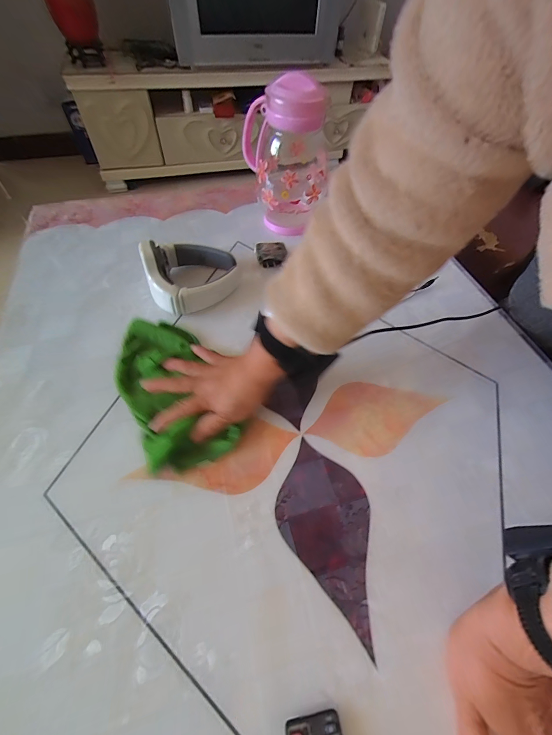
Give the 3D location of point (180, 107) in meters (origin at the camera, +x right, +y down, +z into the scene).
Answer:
(-0.397, -1.078, 1.268)

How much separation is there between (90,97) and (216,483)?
4.566ft

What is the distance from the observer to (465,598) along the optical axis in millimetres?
295

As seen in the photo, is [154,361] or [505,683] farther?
[154,361]

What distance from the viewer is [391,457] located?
381mm

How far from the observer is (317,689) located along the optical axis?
264 millimetres

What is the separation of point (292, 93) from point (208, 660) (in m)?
0.696

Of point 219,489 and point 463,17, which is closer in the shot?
point 463,17

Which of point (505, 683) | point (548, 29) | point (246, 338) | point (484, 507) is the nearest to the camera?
point (548, 29)

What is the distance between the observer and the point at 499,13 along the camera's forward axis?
0.132 meters

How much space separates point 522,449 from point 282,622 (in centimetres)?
35.6

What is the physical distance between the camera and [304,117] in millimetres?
463

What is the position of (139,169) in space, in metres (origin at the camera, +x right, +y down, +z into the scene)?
(-0.635, -0.922, 1.423)

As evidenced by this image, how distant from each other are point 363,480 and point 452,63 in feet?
1.173

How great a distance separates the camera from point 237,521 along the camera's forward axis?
33.3cm

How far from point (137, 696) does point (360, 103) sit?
7.163 feet

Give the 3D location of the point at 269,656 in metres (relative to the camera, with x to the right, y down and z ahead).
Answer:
(-0.005, 0.259, 0.273)

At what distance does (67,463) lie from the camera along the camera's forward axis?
0.361 m

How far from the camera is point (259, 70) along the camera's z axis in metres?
1.217

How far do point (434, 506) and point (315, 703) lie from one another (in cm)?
21.4

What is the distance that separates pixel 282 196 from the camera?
21.79 inches

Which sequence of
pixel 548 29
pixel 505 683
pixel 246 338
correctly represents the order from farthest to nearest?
pixel 246 338 > pixel 505 683 > pixel 548 29
